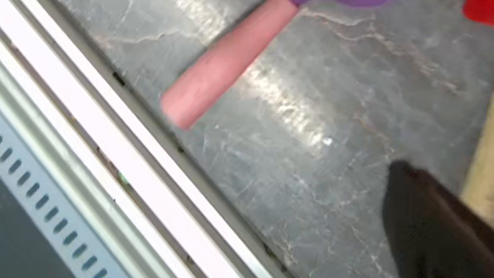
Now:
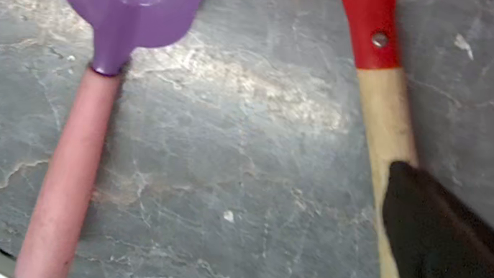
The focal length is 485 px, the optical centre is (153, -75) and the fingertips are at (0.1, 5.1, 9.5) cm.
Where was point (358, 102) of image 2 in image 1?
[478, 114]
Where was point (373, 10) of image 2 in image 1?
out of view
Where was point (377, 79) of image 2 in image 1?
out of view
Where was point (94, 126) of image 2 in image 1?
[269, 34]
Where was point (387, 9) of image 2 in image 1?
out of view
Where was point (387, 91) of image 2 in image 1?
out of view
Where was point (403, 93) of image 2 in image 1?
out of view
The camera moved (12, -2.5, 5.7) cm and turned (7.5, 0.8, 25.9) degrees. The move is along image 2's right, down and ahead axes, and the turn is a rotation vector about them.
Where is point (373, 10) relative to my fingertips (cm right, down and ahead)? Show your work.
Same point in image 1: out of view, so can't triangulate
Depth by eye ≈ 18.7 cm
Right of the camera ≈ 8.5 cm
Down from the camera ≈ 3.1 cm
From the fingertips = (right, down, depth) − fingertips = (8.5, 3.1, 18.7) − (0.1, 5.1, 9.5) = (8.4, -2.0, 9.2) cm
Between the fingers? no
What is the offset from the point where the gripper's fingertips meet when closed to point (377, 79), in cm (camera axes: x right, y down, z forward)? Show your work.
Same point in image 1: out of view, so can't triangulate
Depth by eye ≈ 18.2 cm
Right of the camera ≈ 8.4 cm
Down from the camera ≈ 5.4 cm
From the fingertips = (right, down, depth) − fingertips = (8.4, 5.4, 18.2) − (0.1, 5.1, 9.5) = (8.3, 0.3, 8.7) cm
Between the fingers? no
